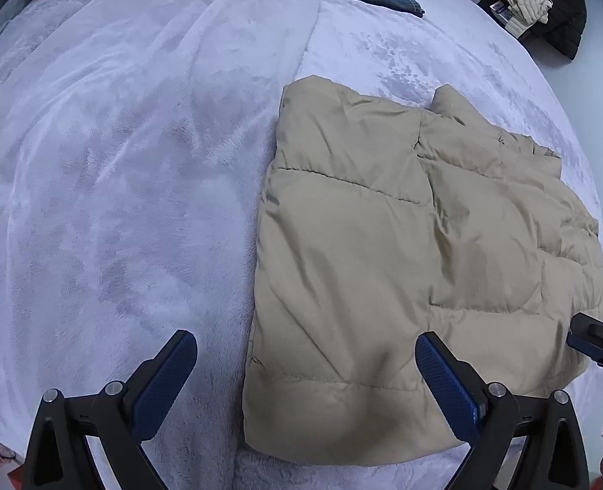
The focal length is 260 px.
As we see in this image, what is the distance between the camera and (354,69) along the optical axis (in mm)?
279

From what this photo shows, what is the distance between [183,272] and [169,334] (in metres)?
0.05

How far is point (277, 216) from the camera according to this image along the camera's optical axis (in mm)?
143

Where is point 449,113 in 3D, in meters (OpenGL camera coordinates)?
(0.159, 0.146, -0.228)

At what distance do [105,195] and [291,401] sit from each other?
0.21m

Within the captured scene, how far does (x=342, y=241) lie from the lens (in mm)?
143

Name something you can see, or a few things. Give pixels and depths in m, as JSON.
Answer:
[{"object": "beige quilted puffer jacket", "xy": [409, 273], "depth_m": 0.146}, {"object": "lavender plush bed", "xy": [111, 180], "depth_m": 0.174}]

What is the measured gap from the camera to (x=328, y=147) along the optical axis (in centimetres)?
15.5

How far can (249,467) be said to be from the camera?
132mm

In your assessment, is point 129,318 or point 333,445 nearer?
point 333,445

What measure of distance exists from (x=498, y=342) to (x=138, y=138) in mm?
333

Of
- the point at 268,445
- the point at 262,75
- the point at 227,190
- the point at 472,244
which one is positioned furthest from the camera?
the point at 262,75

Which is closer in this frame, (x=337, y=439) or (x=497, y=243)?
(x=337, y=439)

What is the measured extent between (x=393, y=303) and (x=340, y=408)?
7.1 cm

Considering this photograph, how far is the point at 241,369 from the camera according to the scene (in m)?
0.16

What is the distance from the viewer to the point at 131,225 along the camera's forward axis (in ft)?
0.56

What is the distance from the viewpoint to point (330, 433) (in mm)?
126

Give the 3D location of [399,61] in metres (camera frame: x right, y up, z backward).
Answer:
(0.146, 0.281, -0.307)
